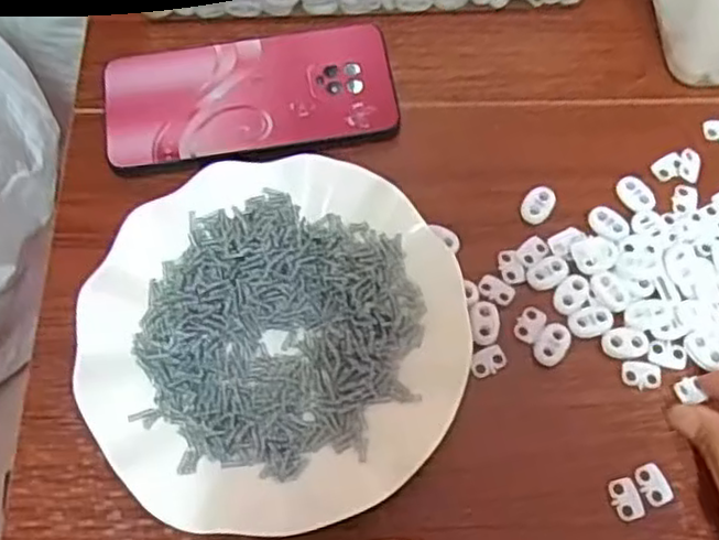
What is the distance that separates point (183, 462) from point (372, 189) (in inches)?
6.52

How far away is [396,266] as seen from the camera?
386mm

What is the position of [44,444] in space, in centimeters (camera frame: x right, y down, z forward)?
(-15.4, 8.6, 37.2)

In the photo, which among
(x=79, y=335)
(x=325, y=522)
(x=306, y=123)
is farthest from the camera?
(x=306, y=123)

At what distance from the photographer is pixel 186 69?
0.444m

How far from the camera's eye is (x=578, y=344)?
1.261ft

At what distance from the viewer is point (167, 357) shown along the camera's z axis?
0.368 m

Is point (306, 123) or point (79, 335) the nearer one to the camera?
point (79, 335)

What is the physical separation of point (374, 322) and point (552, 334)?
90 mm

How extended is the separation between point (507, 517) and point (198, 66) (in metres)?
0.299

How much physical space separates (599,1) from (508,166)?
0.435 feet

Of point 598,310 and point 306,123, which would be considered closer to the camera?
point 598,310

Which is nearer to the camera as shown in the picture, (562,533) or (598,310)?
(562,533)

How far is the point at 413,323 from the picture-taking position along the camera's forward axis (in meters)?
0.375

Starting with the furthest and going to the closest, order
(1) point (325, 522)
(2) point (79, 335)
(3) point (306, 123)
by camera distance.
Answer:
(3) point (306, 123) > (2) point (79, 335) > (1) point (325, 522)

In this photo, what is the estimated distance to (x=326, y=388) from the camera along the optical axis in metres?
0.368

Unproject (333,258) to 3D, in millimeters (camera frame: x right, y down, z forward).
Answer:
(-14, -6, 389)

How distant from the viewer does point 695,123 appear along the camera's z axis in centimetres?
43.2

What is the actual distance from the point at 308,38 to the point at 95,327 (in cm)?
20.8

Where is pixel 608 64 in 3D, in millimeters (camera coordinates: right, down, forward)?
(149, -123, 455)

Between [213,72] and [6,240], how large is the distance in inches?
14.71

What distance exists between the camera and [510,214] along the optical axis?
1.361 feet

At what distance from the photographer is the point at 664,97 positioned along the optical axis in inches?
17.41
